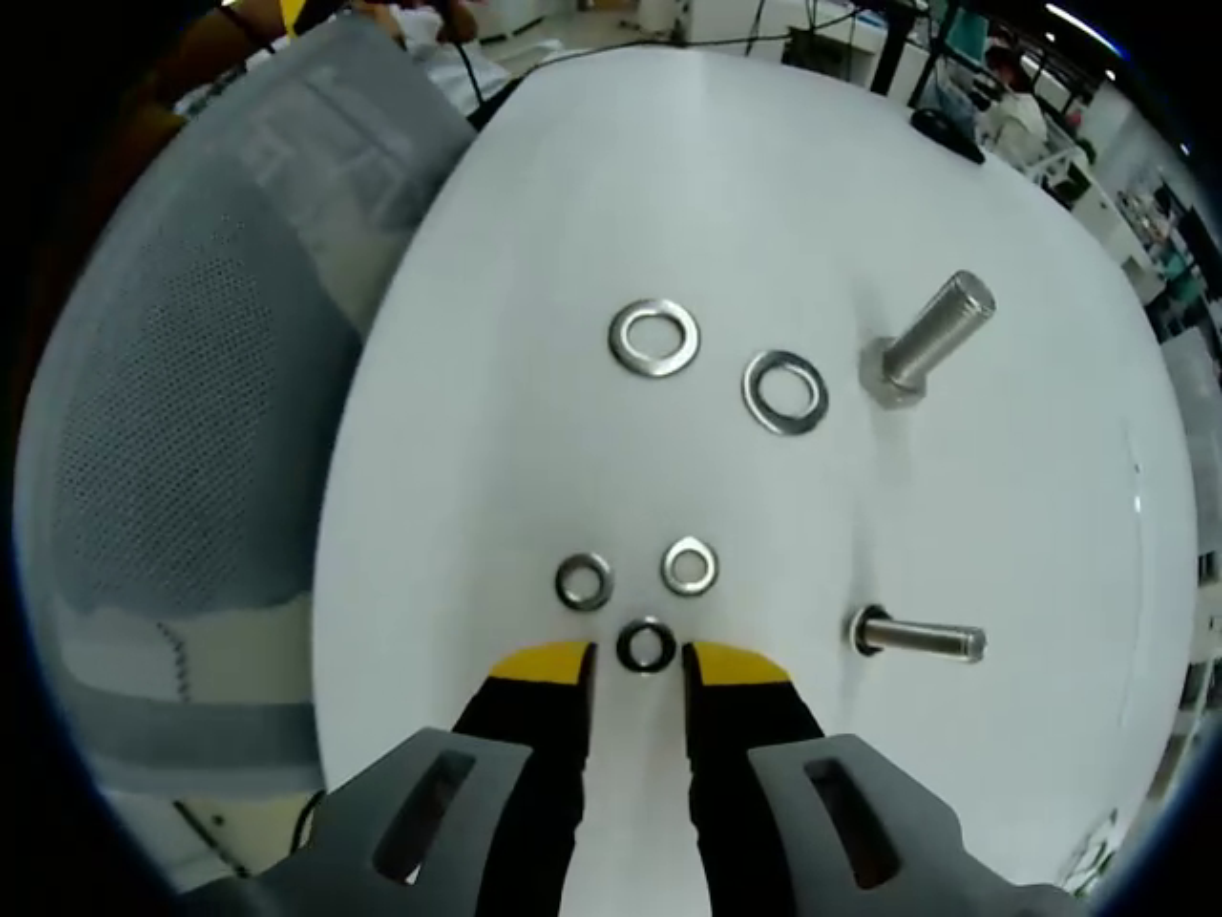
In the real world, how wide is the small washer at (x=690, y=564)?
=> I'd estimate 2.0 centimetres.
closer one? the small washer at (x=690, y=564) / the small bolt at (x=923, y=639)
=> It looks like the small bolt is nearer.
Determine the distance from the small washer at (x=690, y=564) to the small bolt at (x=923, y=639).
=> About 7.9 centimetres.
